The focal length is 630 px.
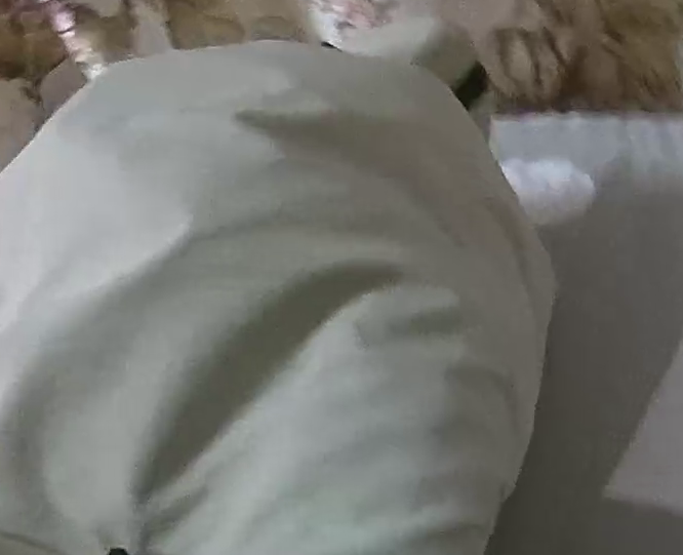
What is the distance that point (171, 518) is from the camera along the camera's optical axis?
0.102 m

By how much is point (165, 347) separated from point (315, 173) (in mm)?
43

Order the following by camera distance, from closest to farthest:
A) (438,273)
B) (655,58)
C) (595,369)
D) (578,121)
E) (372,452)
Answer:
(372,452) < (438,273) < (595,369) < (578,121) < (655,58)

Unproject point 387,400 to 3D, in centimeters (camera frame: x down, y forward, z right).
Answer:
(1.9, 9.9, 0.7)

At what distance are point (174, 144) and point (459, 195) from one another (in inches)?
2.41

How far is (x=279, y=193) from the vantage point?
11.8 centimetres

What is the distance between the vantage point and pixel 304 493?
0.310 feet

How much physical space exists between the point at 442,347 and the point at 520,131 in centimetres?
24.5

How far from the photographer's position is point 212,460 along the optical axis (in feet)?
0.343

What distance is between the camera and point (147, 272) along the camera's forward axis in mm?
116

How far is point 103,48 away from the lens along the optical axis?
0.420m

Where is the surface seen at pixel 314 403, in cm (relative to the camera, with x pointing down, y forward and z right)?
(2.0, 10.1, -0.4)

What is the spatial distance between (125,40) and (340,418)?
1.339ft

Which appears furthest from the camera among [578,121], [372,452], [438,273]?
[578,121]

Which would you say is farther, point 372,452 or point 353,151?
point 353,151

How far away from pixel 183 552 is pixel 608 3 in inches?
16.72

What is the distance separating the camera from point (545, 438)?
17.0 centimetres

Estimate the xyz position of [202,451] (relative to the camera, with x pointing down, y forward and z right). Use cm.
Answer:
(3.0, 10.5, -2.4)

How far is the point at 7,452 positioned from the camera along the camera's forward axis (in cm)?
11.7

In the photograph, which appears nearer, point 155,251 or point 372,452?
point 372,452

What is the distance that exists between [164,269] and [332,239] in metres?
0.032

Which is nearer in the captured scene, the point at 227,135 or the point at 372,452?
the point at 372,452

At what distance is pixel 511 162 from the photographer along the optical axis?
0.972 ft
